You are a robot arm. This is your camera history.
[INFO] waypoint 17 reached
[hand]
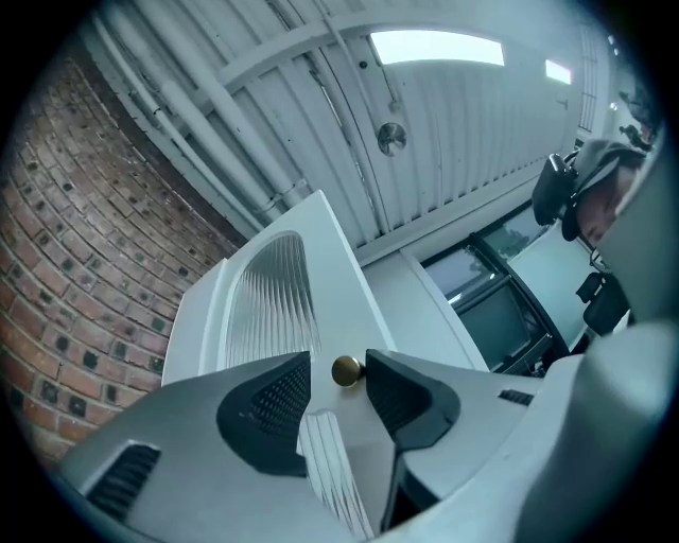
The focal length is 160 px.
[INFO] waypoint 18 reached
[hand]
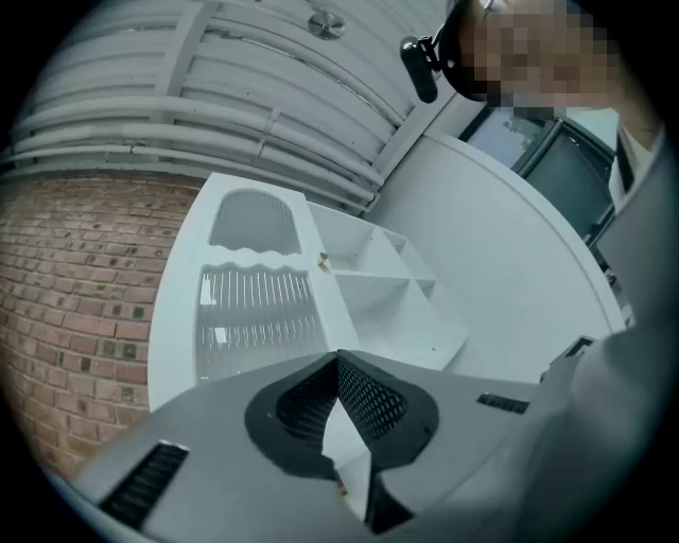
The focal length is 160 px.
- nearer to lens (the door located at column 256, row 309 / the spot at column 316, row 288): door located at column 256, row 309
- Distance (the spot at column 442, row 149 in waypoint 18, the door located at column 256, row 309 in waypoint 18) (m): 1.66
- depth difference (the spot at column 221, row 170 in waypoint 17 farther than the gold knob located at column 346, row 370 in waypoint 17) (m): 0.56
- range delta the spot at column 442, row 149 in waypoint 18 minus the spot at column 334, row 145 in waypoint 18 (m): -0.23
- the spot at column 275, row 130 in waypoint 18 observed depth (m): 0.71
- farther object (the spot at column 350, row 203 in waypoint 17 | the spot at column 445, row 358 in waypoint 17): spot at column 350, row 203 in waypoint 17
